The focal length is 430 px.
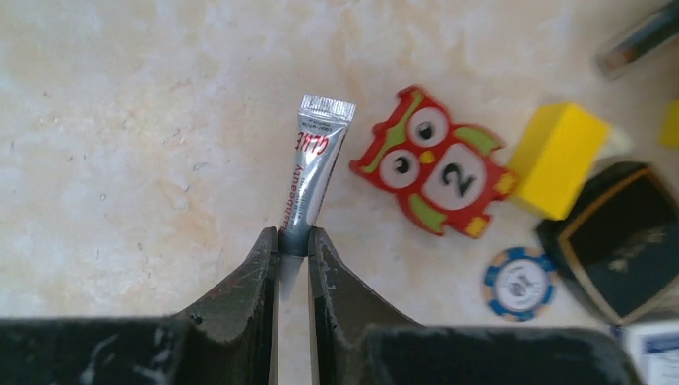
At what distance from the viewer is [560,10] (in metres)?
0.224

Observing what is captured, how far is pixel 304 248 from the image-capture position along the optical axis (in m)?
0.141

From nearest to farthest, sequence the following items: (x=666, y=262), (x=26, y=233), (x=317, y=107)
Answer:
(x=317, y=107)
(x=26, y=233)
(x=666, y=262)

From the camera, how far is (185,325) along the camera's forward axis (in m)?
0.036

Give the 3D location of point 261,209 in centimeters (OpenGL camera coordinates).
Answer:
(-3.8, -0.8, -20.5)

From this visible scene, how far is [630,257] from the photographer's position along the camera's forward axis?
0.726 feet

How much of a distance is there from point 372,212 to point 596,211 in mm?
110

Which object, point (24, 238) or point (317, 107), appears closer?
point (317, 107)

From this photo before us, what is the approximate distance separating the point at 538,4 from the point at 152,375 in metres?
0.249

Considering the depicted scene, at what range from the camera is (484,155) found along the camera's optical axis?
0.670 ft

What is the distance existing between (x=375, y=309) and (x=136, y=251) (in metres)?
0.153

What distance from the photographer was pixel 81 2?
0.182m

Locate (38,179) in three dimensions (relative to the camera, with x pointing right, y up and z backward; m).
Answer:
(-0.139, 0.006, -0.185)

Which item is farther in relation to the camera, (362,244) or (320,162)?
(362,244)

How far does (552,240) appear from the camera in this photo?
0.220 metres

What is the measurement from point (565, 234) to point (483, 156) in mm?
58

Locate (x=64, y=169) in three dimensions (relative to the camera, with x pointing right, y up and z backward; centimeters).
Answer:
(-12.8, 1.0, -18.7)

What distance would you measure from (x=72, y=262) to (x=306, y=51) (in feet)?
0.490

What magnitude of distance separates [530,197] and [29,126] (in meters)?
0.234

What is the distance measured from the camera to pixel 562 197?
206 millimetres

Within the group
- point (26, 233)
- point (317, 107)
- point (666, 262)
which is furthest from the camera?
point (666, 262)

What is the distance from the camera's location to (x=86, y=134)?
0.615 ft

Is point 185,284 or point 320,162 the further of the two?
point 185,284
